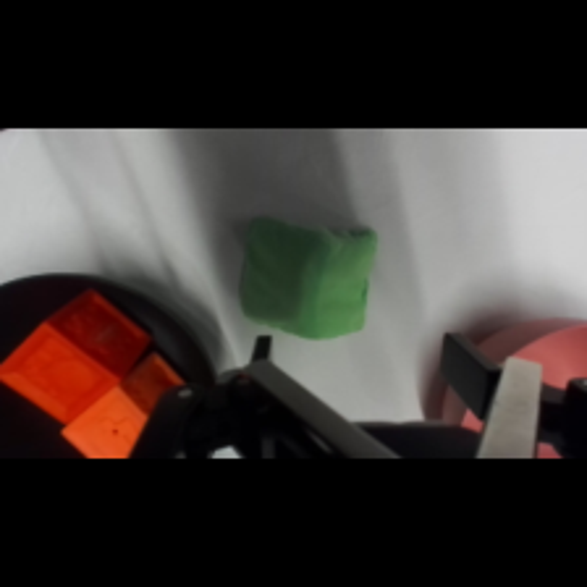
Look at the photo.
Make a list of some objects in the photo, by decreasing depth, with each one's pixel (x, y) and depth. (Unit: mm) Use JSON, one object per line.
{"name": "pink bowl", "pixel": [559, 347], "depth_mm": 262}
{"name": "black bowl", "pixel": [27, 431], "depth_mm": 226}
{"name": "orange plastic block", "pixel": [150, 378], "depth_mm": 224}
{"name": "green bean bag", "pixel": [310, 284], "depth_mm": 206}
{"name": "orange plastic block", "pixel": [113, 425], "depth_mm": 205}
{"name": "orange plastic block", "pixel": [82, 352], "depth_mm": 190}

